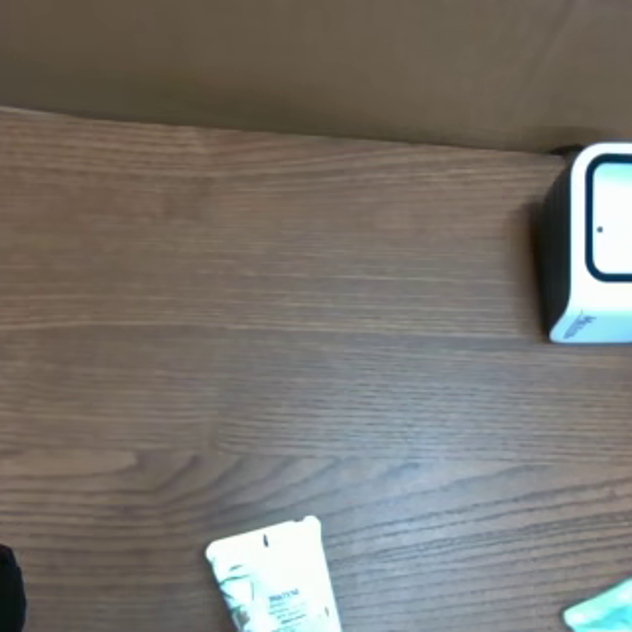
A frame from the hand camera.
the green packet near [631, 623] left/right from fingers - right 18.5cm
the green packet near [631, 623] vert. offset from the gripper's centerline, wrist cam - down 26.9cm
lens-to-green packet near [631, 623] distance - 41.8cm
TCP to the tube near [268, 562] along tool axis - 21.8cm
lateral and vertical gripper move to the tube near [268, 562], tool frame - left 4.8cm; down 20.6cm
